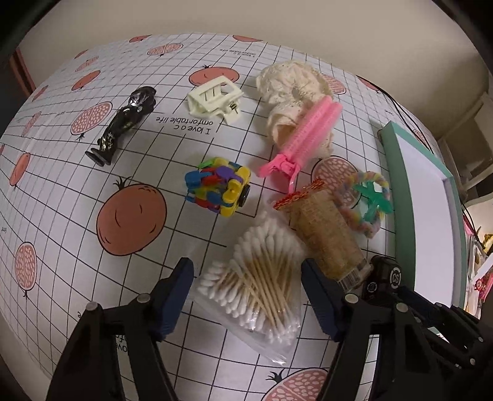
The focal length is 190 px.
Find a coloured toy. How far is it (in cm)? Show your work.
Position in the image: (218, 187)
Opposite edges: (187, 172), (247, 196)
Size in the image = √((247 - 187)² + (196 - 172)²) = 65 px
True size ≈ 4.5 cm
Distance from the camera = focal length × true size / size in the image = 190 × 4.5 / 65 = 13.2 cm
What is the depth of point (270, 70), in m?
0.158
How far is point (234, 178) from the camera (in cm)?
11.9
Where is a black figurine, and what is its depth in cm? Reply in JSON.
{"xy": [141, 105], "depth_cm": 15.5}
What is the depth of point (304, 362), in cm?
11.7
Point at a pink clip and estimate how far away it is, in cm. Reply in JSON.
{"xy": [320, 118], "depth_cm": 14.5}
